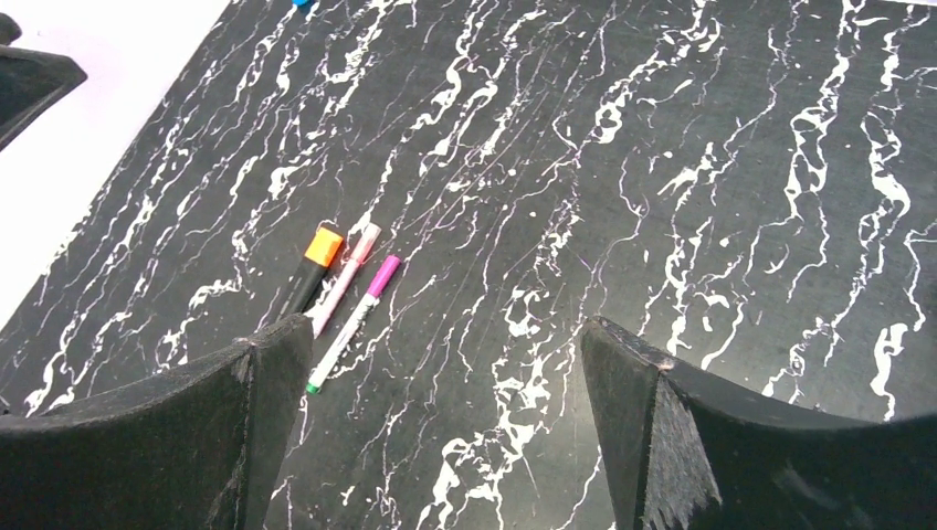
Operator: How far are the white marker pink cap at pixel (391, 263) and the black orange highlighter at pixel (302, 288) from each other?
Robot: Around 9.1cm.
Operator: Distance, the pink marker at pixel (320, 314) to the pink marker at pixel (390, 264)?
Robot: 7.9cm
